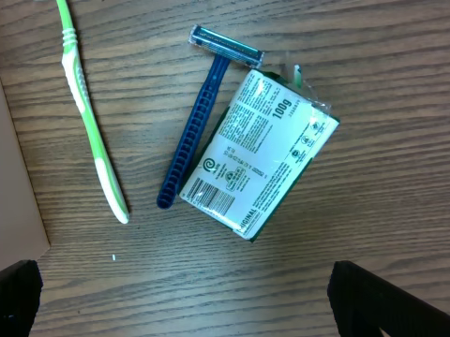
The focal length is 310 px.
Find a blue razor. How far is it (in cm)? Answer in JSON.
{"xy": [230, 51], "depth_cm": 17.2}
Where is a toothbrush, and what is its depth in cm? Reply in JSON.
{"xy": [71, 59], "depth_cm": 18.9}
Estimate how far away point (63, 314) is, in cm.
24.5
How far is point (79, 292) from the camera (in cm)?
23.8
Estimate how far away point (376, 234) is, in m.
0.20
